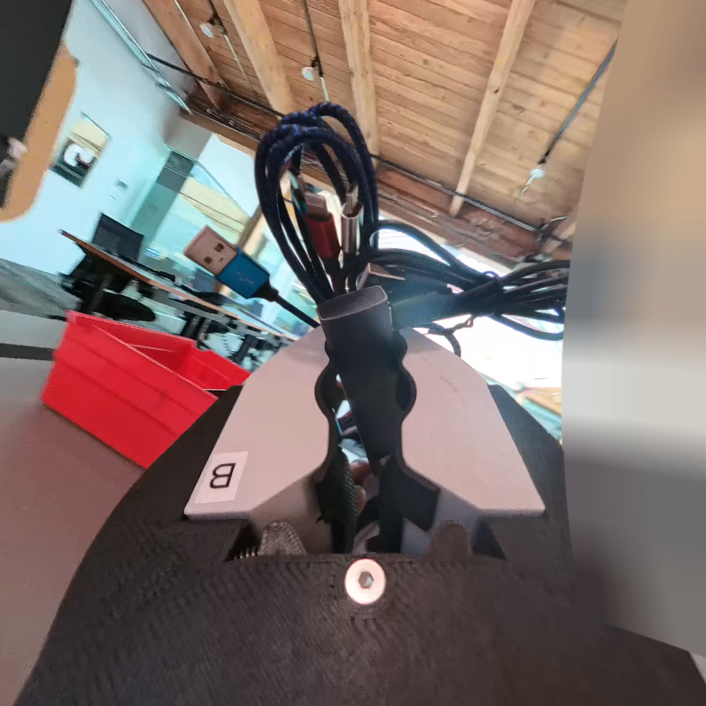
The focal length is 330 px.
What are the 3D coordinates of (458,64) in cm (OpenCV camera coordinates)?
(88.6, -238.1, 271.6)

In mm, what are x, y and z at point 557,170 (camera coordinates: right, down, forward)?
(1987, -1755, 3116)

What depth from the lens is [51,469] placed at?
0.961 ft

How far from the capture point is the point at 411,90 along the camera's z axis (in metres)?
3.191

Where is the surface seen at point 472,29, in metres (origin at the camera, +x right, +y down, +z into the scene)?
(0.895, -2.376, 2.409)

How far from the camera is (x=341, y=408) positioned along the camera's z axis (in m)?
0.524

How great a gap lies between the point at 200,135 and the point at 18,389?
19.864 ft

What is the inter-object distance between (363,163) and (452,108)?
3.902 metres

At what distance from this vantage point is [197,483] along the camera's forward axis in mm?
70

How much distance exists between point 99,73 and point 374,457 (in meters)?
5.910

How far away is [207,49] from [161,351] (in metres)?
5.585

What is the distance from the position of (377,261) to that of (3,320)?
0.698 metres

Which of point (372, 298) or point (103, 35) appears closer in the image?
point (372, 298)

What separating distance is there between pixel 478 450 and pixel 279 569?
46 millimetres

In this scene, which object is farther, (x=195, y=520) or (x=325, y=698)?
(x=195, y=520)

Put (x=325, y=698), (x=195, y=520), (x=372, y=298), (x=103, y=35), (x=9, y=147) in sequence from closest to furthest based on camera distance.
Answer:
(x=325, y=698)
(x=195, y=520)
(x=372, y=298)
(x=9, y=147)
(x=103, y=35)

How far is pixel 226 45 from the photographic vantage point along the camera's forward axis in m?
4.001

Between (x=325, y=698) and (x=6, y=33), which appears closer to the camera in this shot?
(x=325, y=698)

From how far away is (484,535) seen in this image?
2.38 inches

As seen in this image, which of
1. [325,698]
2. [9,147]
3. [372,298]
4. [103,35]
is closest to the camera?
[325,698]

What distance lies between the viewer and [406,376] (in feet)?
0.318

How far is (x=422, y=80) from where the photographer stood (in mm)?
3023

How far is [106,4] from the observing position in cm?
348.6
